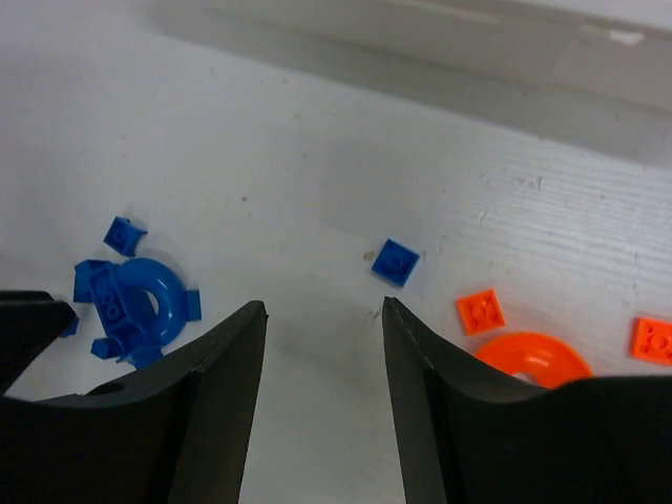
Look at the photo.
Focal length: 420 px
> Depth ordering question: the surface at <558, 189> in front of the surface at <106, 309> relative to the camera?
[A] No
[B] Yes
[B]
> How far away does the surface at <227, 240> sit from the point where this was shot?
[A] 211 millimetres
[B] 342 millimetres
[A]
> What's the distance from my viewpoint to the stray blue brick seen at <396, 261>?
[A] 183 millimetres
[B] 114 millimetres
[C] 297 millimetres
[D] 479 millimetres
[A]
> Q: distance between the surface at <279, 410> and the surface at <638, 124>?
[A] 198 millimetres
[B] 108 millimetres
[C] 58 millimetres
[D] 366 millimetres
[A]
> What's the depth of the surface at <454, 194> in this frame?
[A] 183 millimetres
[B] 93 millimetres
[A]
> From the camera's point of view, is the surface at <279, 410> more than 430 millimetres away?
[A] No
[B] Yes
[A]
